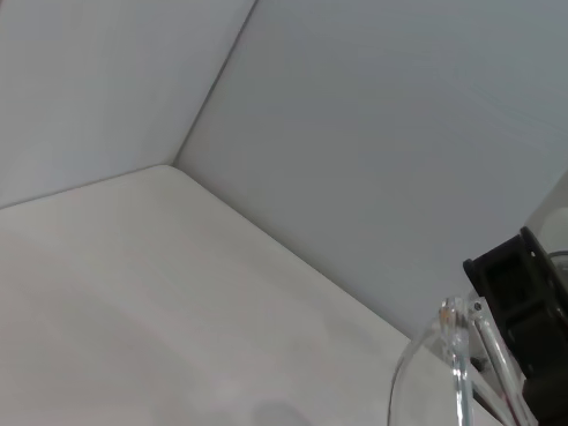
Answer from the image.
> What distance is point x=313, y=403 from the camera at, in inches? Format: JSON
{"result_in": 24.8}
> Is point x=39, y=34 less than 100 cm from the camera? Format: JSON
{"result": true}
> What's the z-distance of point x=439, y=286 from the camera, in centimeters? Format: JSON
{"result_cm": 81.3}
